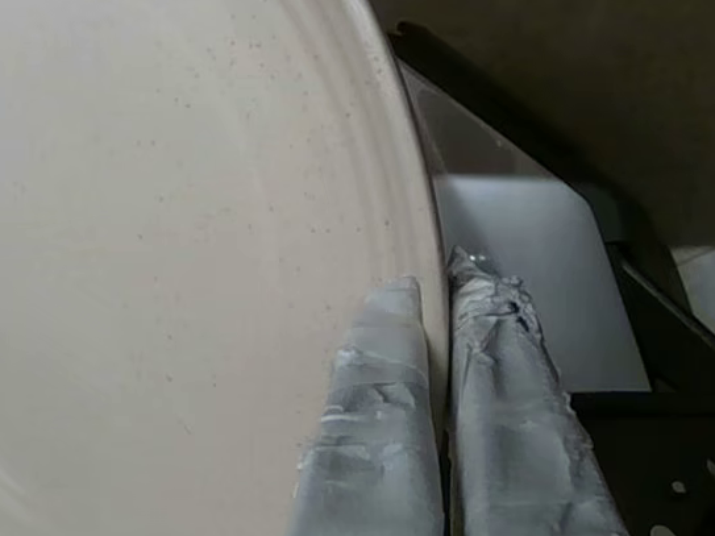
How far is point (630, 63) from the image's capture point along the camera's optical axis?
65.1cm

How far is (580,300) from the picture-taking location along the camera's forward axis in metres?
0.474

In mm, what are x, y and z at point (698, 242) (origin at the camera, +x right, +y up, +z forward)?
(267, 19, 656)

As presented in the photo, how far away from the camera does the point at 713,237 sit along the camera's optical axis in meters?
0.652

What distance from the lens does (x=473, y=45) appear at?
0.706m

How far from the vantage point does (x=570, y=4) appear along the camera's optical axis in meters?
0.661

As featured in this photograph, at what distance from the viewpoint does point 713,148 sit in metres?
0.636

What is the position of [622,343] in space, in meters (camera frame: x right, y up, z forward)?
(0.150, -0.043, 0.473)

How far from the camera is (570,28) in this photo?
2.181ft

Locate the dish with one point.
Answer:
[21,299]

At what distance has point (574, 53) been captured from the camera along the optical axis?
2.194 feet
